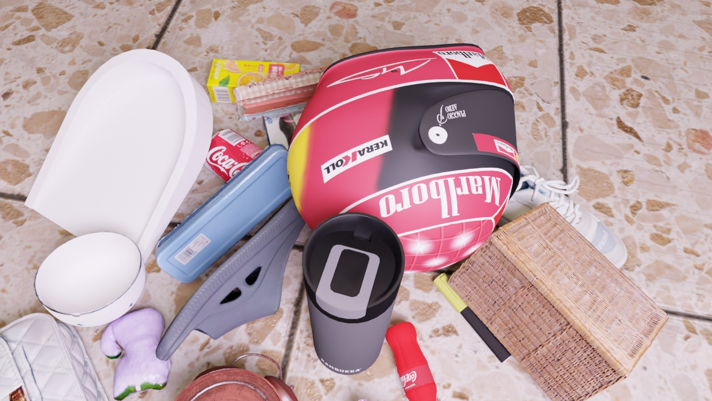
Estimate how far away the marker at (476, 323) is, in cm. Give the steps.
Edge pixels: (437, 275), (505, 360)
True size parallel to the image plane ~ 13.1 cm
Size in the image = sqrt((505 - 437)**2 + (360 - 275)**2) = 109 px
Focal length ~ 510 px
Distance = focal length * true size / size in the image = 510 * 13.1 / 109 = 61.3 cm
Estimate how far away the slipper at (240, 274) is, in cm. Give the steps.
Edge pixels: (159, 359), (304, 221)
True size parallel to the image plane ~ 23.6 cm
Size in the image = sqrt((304 - 159)**2 + (359 - 221)**2) = 200 px
Distance = focal length * true size / size in the image = 510 * 23.6 / 200 = 60.2 cm
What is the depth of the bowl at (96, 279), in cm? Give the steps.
Edge pixels: (34, 279), (145, 279)
True size parallel to the image plane ~ 12.8 cm
Size in the image = 145 - 34 = 111 px
Distance = focal length * true size / size in the image = 510 * 12.8 / 111 = 58.8 cm
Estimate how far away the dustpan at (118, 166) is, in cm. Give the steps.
Edge pixels: (168, 54), (76, 237)
True size parallel to the image plane ~ 26.2 cm
Size in the image = sqrt((168 - 76)**2 + (237 - 54)**2) = 205 px
Distance = focal length * true size / size in the image = 510 * 26.2 / 205 = 65.2 cm
